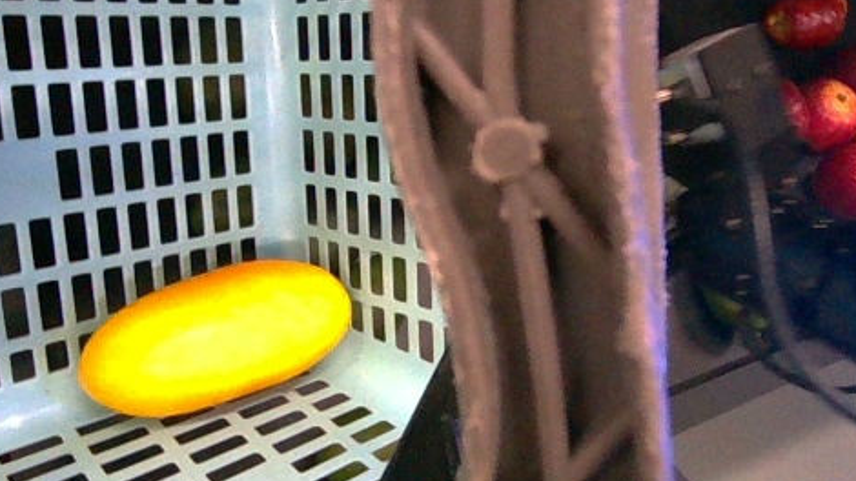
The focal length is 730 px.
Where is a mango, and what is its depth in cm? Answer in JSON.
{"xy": [217, 336], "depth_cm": 29.7}
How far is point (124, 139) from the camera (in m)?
0.30
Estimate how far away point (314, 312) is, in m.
0.32
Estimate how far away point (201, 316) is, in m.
0.30
